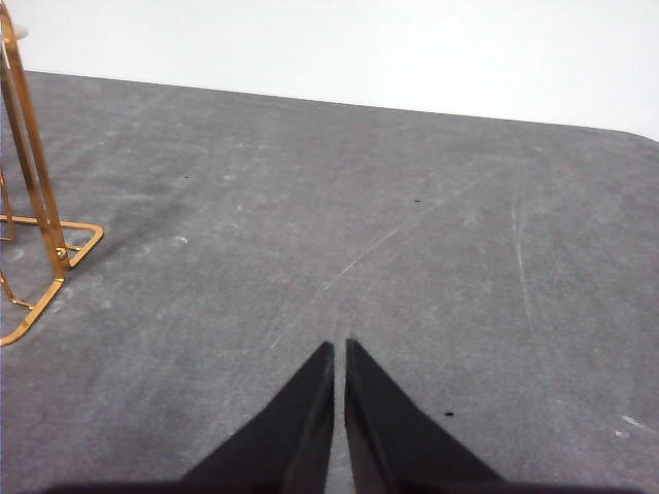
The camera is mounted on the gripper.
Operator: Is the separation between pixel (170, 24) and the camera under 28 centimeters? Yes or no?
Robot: no
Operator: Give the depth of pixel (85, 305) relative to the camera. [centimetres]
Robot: 29.4 centimeters
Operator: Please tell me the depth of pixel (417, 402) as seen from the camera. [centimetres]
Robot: 25.5 centimeters
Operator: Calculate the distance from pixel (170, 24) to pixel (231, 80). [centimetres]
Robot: 10.6 centimeters
